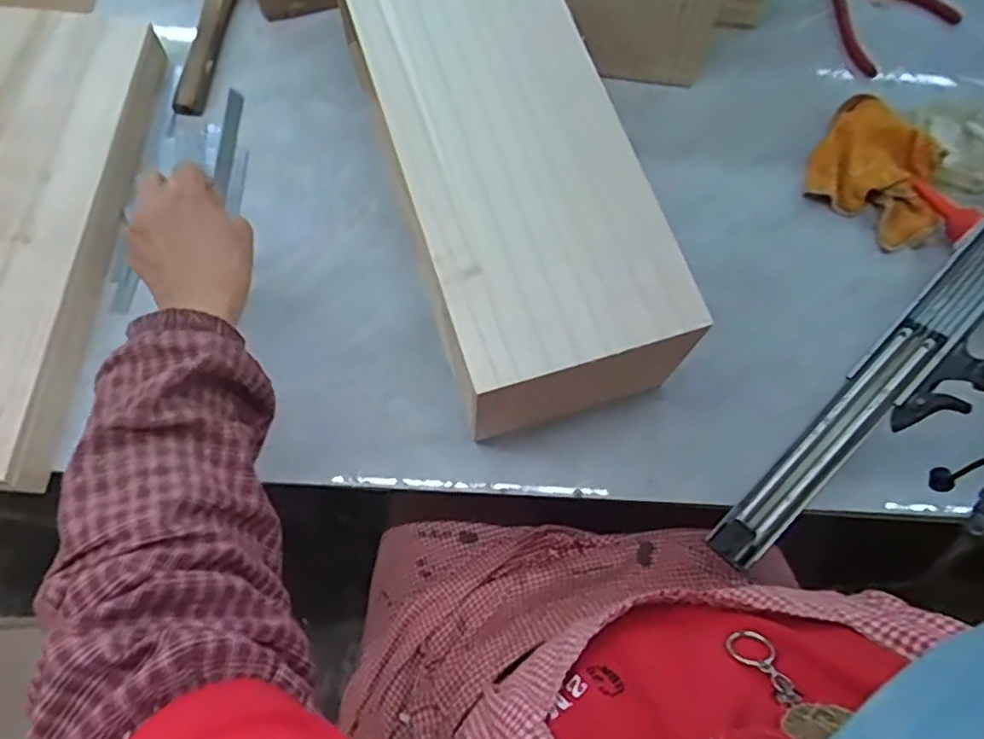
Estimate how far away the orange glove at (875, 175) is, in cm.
58.0
